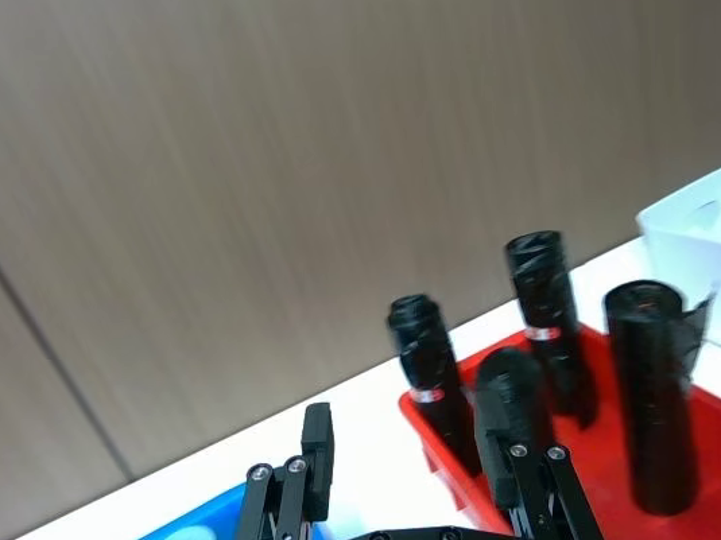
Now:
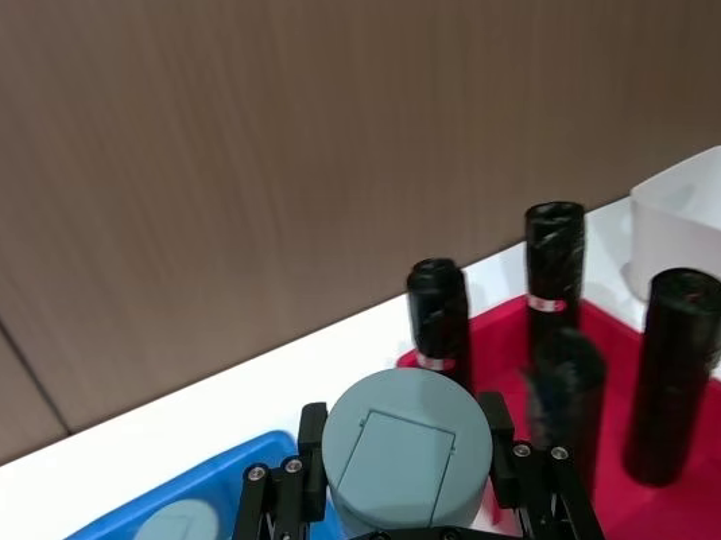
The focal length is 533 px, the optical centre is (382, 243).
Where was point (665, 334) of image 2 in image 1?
[624, 348]
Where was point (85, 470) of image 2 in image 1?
[139, 512]
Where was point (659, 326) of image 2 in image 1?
[618, 340]
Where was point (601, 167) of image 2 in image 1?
[631, 196]
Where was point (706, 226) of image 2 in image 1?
[709, 241]
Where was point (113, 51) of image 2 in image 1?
[142, 146]
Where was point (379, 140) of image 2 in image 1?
[386, 194]
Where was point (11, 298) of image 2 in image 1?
[75, 358]
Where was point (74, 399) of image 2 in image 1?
[133, 444]
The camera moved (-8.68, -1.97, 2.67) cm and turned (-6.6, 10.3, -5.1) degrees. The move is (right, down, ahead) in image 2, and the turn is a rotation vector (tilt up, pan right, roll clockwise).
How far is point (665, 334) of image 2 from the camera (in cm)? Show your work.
Same point in image 1: (624, 348)
Lens distortion: small
With the camera's turn undone = (624, 348) rotated by (6.6, -10.3, 5.1) degrees = (506, 296)
Parallax in x = 506 - 665 = -159 px
Pixels from centre = 506 - 382 = 124 px
Depth = (focal length * move right - pixels from centre * move ahead) / parallax = (533 * (-8.68) - 124 * 2.67) / (-159) = (-4626.44 - 331.08) / (-159) = -4957.52 / (-159) = 31.2 cm
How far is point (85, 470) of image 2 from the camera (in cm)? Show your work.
Same point in image 1: (139, 512)
Lens distortion: small
With the camera's turn undone = (139, 512) rotated by (6.6, -10.3, 5.1) degrees = (5, 435)
Parallax in x = 5 - 85 = -80 px
Pixels from centre = 5 - 382 = -377 px
Depth = (focal length * move right - pixels from centre * move ahead) / parallax = (533 * (-8.68) - (-377) * 2.67) / (-80) = (-4626.44 - (-1006.59)) / (-80) = -3619.85 / (-80) = 45.2 cm
